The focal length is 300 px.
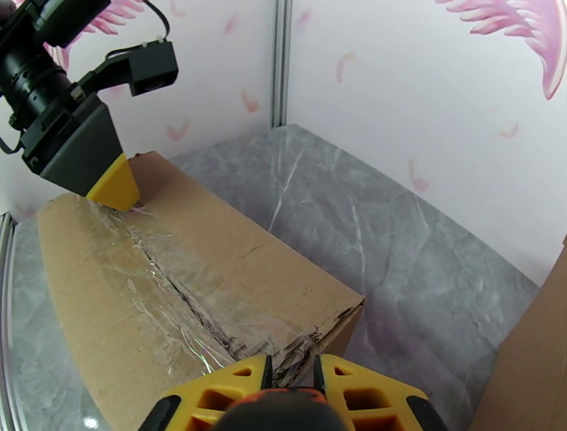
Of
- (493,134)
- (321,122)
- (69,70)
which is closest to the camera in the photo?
(493,134)

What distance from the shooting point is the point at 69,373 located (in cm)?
21.4

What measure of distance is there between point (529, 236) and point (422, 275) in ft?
0.660

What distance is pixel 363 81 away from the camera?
52.1 cm

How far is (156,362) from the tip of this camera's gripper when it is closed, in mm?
67

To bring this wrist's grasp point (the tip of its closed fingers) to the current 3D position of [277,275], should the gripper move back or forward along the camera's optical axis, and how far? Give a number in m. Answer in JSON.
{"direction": "forward", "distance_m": 0.061}

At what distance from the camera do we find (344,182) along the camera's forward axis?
52.9 cm

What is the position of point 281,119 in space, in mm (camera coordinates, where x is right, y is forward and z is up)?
(-27, 747, 248)

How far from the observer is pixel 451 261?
38.6 cm

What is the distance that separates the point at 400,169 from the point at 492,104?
0.743 ft

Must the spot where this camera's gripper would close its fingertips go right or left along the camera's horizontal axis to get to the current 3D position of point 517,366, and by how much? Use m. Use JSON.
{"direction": "right", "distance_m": 0.199}

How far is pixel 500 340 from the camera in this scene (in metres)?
0.277

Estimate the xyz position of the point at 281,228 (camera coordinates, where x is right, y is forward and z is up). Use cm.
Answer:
(-1.4, 42.4, -1.8)

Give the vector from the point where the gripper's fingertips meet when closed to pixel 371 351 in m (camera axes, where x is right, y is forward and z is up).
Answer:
(0.081, 0.191, -0.092)

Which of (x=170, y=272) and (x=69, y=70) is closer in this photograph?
(x=170, y=272)

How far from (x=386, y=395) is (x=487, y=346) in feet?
1.052

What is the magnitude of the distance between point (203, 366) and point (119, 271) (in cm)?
7.8

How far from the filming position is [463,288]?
0.347 m

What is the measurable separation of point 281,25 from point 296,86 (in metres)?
0.160

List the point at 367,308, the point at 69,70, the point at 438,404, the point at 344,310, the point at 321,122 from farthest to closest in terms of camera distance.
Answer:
1. the point at 321,122
2. the point at 69,70
3. the point at 367,308
4. the point at 438,404
5. the point at 344,310

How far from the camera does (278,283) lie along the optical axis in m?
0.146

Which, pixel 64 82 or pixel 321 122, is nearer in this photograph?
pixel 64 82

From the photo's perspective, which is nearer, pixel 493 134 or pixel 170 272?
pixel 170 272

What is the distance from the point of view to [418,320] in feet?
1.018

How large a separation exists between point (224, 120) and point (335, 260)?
459 millimetres

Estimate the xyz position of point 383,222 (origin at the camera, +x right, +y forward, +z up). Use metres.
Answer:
(0.141, 0.447, -0.010)

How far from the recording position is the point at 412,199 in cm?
50.0
